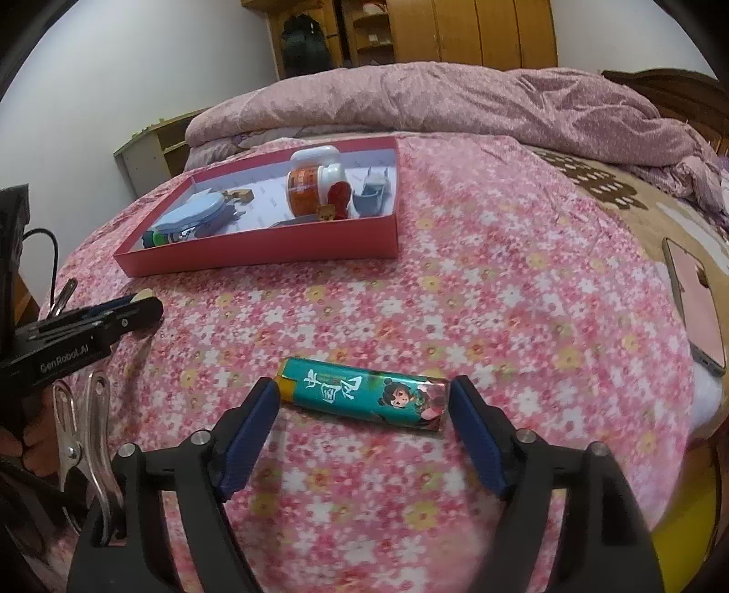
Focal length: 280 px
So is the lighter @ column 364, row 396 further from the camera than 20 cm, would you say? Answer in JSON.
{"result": false}
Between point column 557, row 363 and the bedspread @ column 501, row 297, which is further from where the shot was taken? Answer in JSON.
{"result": "bedspread @ column 501, row 297"}
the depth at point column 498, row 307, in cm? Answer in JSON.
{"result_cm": 14.1}
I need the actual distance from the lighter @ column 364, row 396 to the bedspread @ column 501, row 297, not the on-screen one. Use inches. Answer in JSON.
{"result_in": 3.7}
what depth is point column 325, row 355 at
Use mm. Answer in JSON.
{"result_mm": 141}
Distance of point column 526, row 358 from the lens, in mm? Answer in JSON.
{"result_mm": 119}
